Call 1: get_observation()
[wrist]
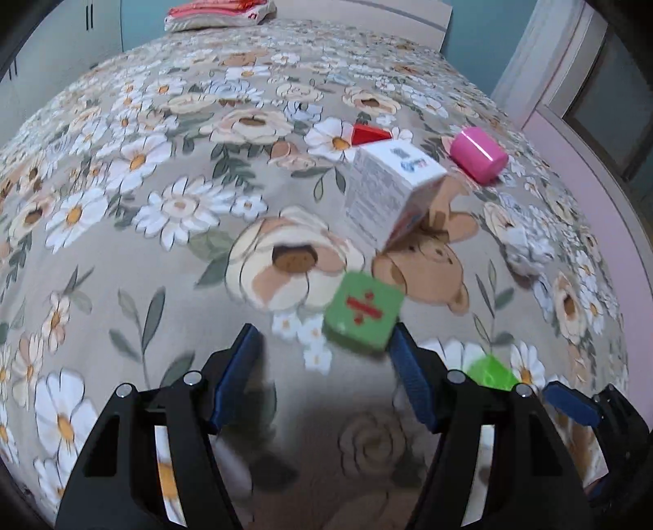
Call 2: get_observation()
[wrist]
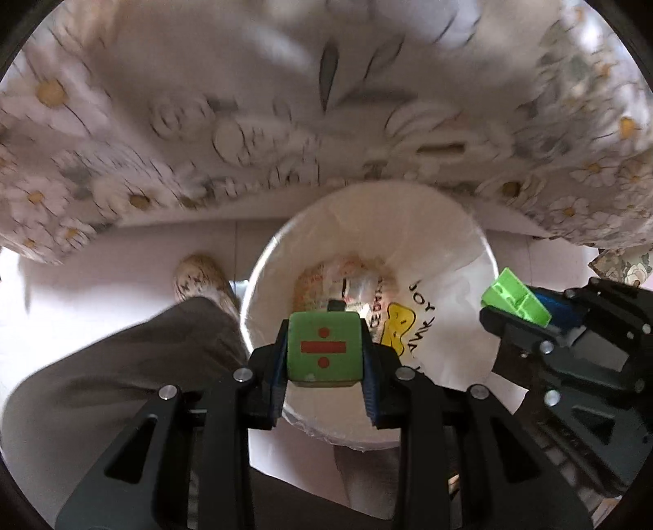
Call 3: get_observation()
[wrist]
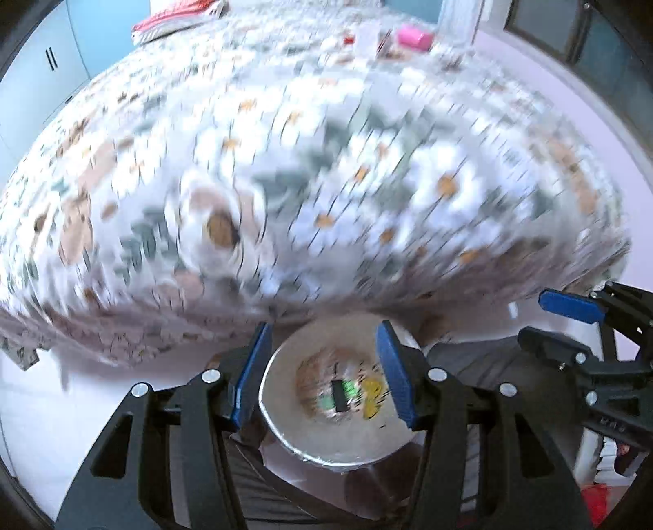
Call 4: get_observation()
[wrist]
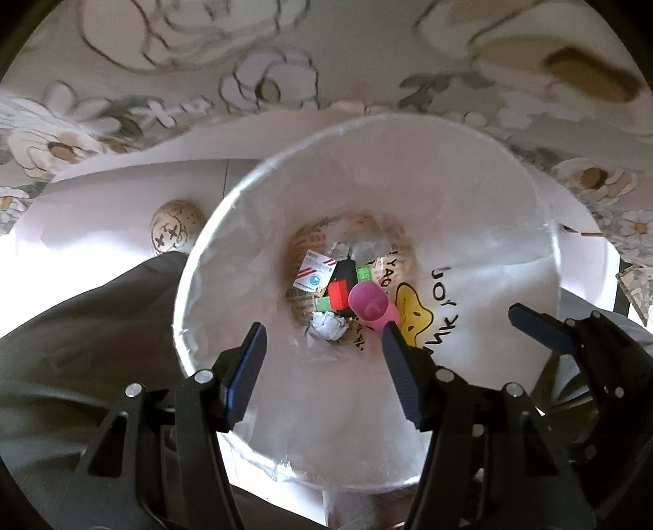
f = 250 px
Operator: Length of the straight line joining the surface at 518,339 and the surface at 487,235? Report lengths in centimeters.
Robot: 9.1 cm or so.
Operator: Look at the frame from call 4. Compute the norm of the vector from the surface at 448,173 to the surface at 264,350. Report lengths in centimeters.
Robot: ~15.1 cm
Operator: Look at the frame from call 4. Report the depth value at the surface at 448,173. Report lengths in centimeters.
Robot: The surface at 448,173 sits about 14.0 cm away.
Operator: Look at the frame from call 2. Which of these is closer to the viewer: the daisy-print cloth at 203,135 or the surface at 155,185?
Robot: The daisy-print cloth at 203,135 is in front.
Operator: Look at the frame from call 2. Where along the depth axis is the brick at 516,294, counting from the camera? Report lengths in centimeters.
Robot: Its depth is about 10.6 cm.
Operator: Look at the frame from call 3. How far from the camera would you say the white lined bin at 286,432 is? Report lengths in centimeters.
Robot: 30.7 cm, roughly.
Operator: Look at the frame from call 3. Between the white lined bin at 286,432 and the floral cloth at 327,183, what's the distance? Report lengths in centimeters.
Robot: Somewhere around 33.8 cm.
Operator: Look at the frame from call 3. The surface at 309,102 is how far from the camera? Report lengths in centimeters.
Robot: 18.5 cm.
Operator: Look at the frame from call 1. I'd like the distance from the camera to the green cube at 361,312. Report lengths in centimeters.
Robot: Depth: 10.3 cm.
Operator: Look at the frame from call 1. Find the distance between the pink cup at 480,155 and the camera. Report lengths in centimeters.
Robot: 21.4 cm from the camera.
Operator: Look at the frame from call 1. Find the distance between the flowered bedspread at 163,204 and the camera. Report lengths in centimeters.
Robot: Depth: 14.4 cm.
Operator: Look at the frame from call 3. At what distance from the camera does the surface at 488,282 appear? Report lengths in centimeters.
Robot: Maybe 28.2 cm.
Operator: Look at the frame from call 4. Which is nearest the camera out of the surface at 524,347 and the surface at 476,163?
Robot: The surface at 476,163, it seems.
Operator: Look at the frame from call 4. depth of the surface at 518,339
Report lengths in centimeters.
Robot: It's 15.3 cm away.
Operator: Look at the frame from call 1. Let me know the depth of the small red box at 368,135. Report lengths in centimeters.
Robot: Depth: 22.2 cm.
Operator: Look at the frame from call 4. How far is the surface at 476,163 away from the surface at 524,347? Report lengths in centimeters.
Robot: Around 14.6 cm, point to point.
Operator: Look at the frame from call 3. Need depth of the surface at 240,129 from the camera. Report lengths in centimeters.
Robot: Estimated at 17.5 cm.
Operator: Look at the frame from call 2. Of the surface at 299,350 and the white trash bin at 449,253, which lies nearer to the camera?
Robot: The surface at 299,350, it seems.
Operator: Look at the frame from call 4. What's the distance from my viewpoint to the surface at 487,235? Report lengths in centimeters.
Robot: It's about 17.0 cm away.
